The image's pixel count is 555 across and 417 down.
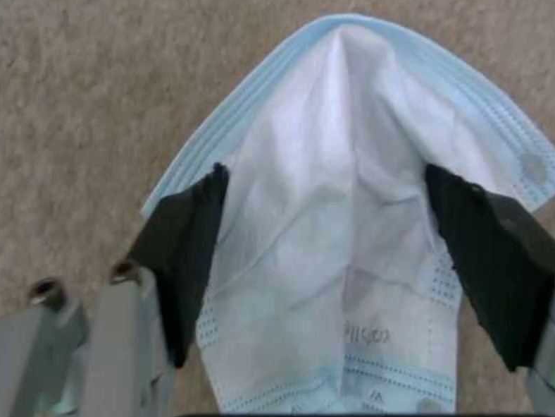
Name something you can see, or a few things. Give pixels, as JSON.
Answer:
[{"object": "pale blue-white face mask", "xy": [354, 168]}]

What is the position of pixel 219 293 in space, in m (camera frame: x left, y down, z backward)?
(0.021, 0.023, -0.127)

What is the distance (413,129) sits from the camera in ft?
0.405

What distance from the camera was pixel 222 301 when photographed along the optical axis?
12.7 centimetres

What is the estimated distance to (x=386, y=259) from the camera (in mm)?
125

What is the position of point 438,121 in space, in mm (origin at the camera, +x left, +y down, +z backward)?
(-60, -24, -123)

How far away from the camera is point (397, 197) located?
0.126 meters

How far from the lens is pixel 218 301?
127mm

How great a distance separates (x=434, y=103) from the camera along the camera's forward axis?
12.3cm

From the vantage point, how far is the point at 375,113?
124 mm

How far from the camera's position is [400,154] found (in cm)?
12.8
